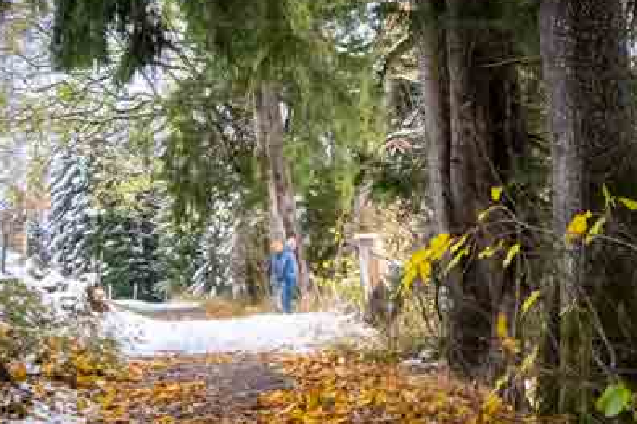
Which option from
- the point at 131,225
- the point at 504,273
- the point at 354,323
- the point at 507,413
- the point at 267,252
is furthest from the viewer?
the point at 131,225

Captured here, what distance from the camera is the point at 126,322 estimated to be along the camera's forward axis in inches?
427

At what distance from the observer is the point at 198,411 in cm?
549

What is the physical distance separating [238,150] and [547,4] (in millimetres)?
11592

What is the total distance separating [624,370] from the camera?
2779 mm

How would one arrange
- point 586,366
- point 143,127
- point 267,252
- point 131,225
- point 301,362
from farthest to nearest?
point 131,225
point 267,252
point 143,127
point 301,362
point 586,366

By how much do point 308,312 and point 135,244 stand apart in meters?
26.1

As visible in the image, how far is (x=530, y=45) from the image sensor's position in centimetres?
474

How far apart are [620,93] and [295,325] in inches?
279

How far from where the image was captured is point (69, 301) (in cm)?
931

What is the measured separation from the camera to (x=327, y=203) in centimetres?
1655

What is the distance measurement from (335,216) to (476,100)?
38.2 ft

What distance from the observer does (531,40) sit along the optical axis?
15.4 feet

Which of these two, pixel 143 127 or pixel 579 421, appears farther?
pixel 143 127

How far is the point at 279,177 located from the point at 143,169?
4.55 meters

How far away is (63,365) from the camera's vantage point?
6.34 metres

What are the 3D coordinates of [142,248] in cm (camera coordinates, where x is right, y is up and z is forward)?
(-923, -197, 3588)

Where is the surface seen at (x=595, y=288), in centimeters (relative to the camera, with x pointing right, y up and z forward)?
(145, -40, 330)

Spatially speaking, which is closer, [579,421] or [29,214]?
[579,421]

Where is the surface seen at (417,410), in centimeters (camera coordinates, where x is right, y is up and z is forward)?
(69, -138, 447)

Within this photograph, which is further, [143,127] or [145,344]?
[143,127]

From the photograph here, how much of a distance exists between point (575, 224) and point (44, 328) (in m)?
6.22

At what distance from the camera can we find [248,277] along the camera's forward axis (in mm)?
17932
